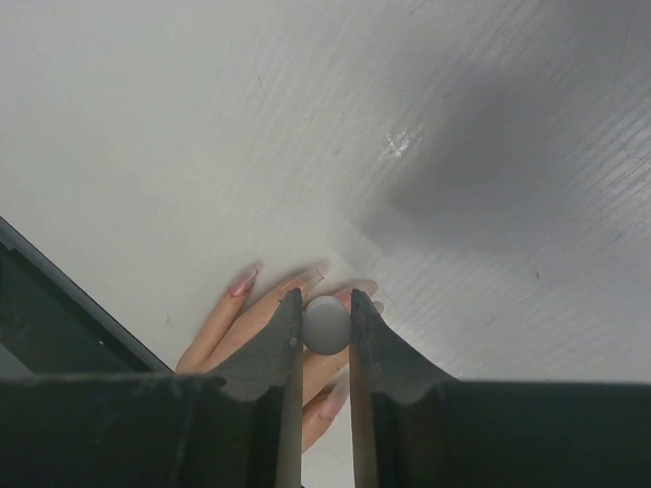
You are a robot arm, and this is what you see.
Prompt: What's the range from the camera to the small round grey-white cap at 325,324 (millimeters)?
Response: The depth is 127 millimeters.

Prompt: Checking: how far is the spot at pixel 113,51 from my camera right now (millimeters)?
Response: It's 188 millimeters away.

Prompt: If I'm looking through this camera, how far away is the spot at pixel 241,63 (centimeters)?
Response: That's 16.3 centimeters.

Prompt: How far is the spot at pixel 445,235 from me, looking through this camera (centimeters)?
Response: I'd estimate 15.7 centimeters.

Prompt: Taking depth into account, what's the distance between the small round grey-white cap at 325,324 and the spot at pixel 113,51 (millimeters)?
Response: Best guess: 156 millimeters.

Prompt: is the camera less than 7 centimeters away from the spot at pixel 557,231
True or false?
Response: false

